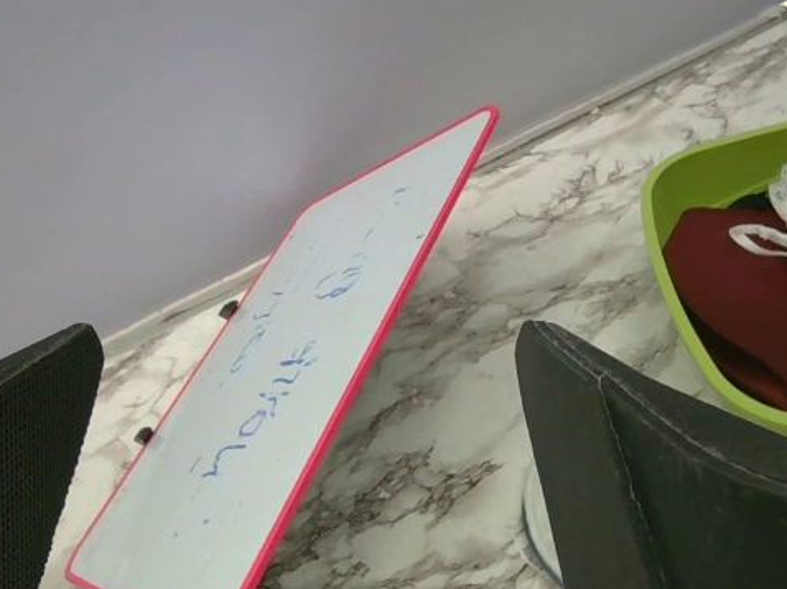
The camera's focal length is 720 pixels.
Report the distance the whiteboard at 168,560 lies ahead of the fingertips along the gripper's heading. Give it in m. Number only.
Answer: 0.050
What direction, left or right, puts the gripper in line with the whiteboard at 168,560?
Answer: left
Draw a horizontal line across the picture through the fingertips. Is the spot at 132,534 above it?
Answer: no
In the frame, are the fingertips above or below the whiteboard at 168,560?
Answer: above
